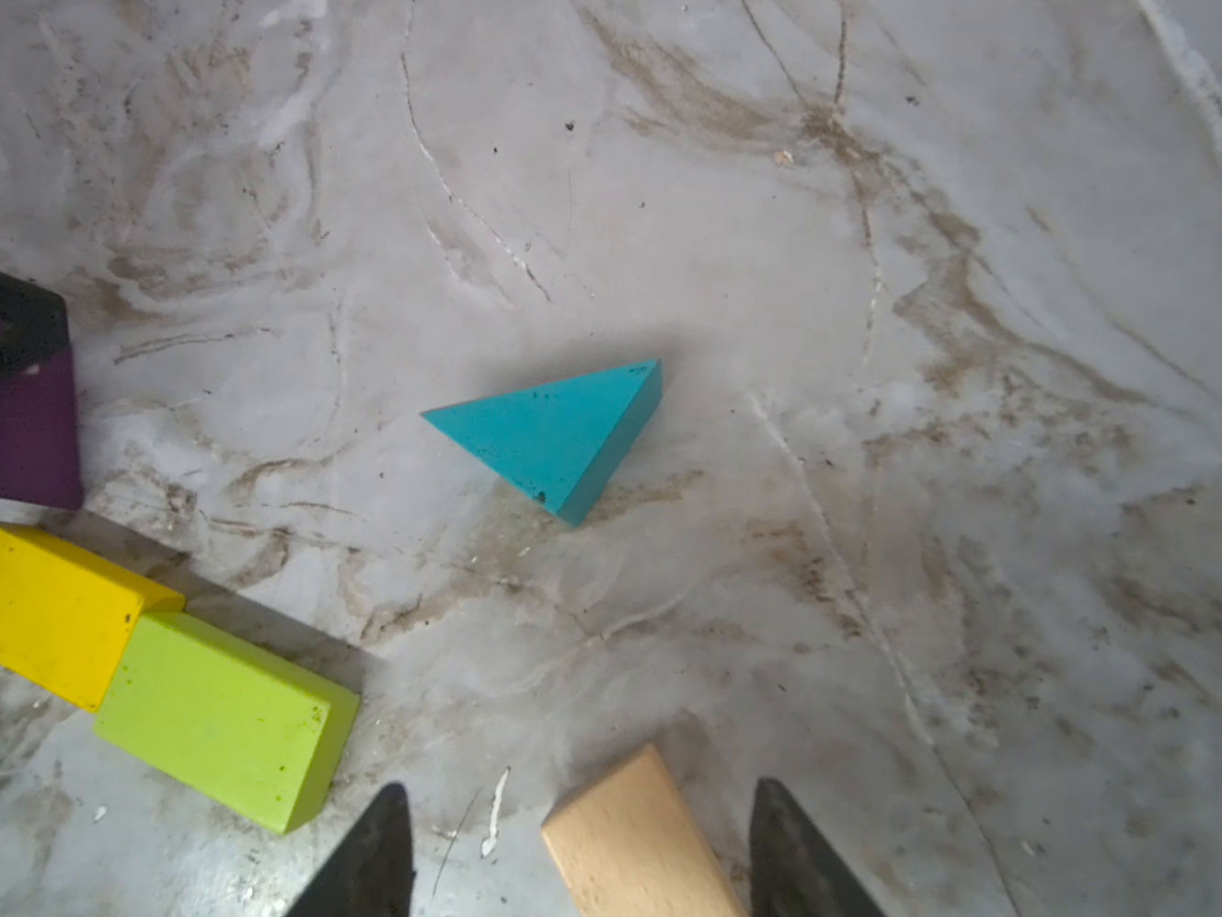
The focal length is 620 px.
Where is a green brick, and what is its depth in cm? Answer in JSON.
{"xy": [212, 711], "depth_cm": 15.2}
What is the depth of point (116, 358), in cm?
19.7
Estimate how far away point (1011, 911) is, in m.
0.132
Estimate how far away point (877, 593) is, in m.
0.149
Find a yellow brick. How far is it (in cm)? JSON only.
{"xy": [40, 608], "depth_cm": 16.6}
